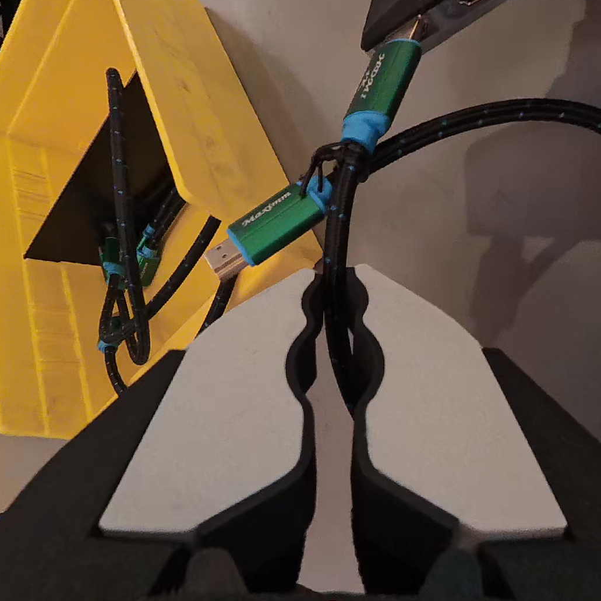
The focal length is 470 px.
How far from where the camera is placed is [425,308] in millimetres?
106

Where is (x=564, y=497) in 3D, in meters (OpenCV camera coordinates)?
(0.038, 0.028, 0.063)

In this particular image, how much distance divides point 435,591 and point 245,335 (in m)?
0.060

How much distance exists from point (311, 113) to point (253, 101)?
0.200 feet

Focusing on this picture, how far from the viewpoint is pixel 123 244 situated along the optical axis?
8.90 inches

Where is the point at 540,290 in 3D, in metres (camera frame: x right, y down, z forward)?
(0.101, -0.004, 0.188)

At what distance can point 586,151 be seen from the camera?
0.182 meters

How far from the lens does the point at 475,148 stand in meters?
0.216

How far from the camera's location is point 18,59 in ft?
1.282

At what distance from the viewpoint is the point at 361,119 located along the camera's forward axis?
5.25 inches

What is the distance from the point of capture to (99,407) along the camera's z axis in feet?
1.106

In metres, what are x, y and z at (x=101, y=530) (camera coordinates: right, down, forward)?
(-0.026, 0.031, 0.065)

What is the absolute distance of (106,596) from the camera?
5.7 cm

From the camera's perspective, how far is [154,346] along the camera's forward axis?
1.197 feet
